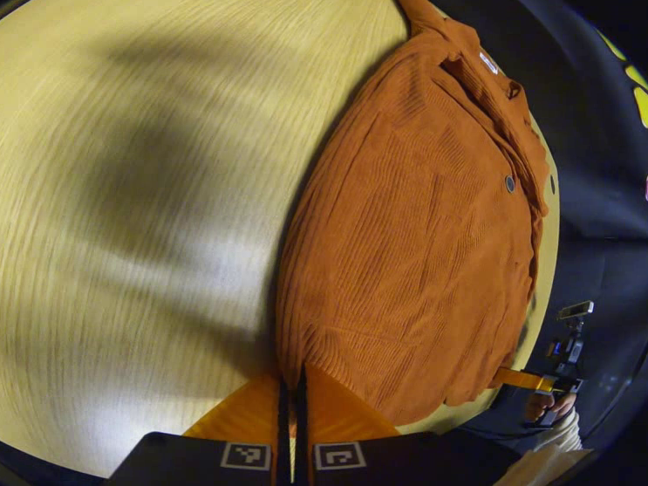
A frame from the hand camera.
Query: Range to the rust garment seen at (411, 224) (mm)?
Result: The distance from the camera to the rust garment seen at (411, 224) is 177 millimetres.
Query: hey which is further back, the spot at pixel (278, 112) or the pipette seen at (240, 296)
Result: I'd need a view that shows the pipette, and this one doesn't.
